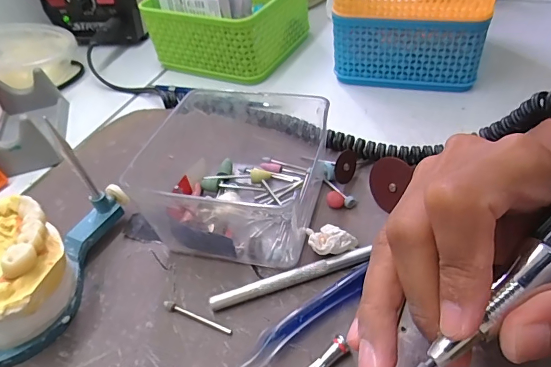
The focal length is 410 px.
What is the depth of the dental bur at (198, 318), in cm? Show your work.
Edge pixels: (163, 303), (231, 335)
True size ≈ 4.0 cm
Size in the image = √((231 − 163)² + (335 − 303)²) = 75 px
Distance from the camera = focal length × true size ÷ size in the image = 410 × 4.0 ÷ 75 = 21.9 cm
